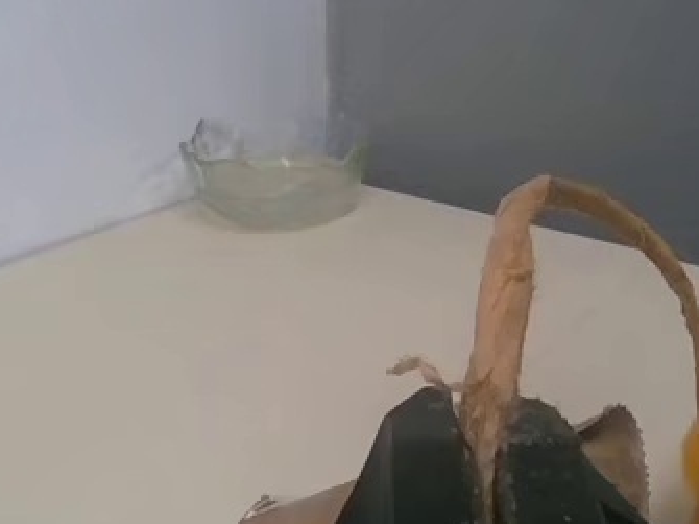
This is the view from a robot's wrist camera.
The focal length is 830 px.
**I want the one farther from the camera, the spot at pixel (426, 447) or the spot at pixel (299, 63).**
The spot at pixel (299, 63).

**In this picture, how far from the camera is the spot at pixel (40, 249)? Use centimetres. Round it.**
67 centimeters.

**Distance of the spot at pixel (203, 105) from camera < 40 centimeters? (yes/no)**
No.

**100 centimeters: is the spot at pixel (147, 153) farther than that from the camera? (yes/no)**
No.

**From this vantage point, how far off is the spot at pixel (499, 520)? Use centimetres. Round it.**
7 centimeters.

